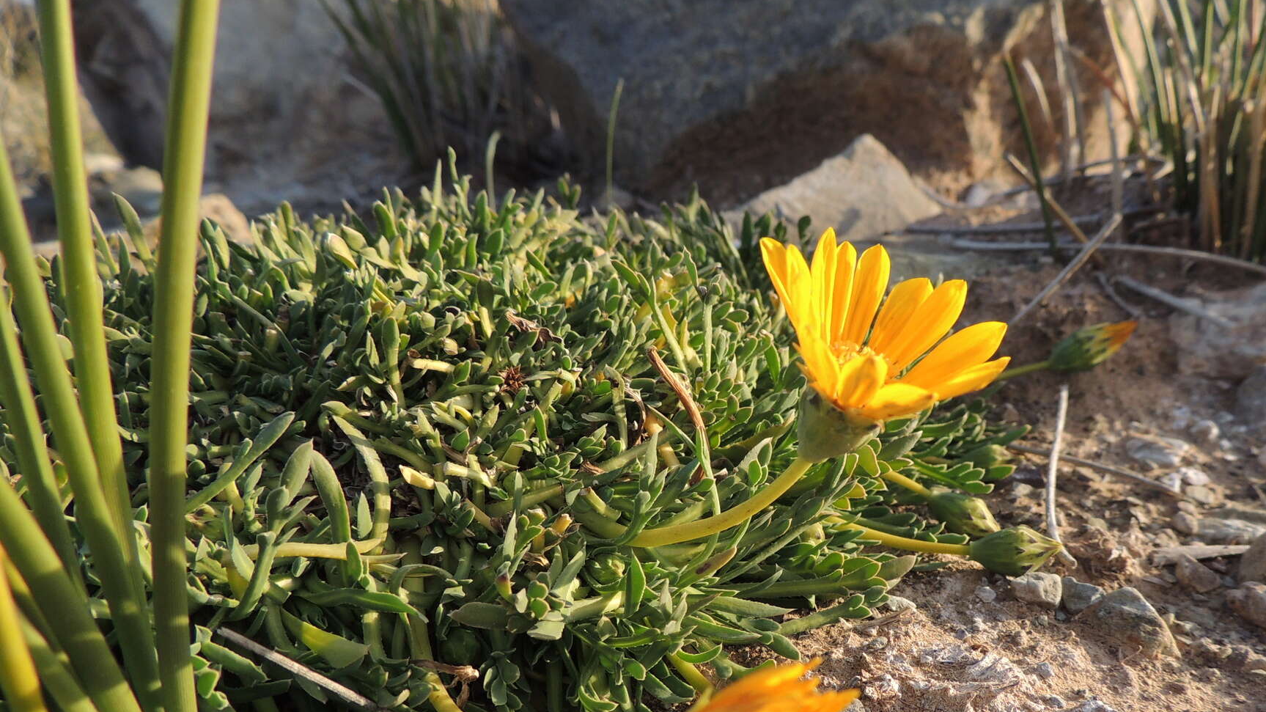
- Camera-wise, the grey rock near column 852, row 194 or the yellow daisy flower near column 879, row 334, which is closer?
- The yellow daisy flower
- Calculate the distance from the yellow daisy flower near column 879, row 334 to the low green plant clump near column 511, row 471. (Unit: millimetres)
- 76 millimetres
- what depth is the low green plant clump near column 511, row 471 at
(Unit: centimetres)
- 27.8 centimetres
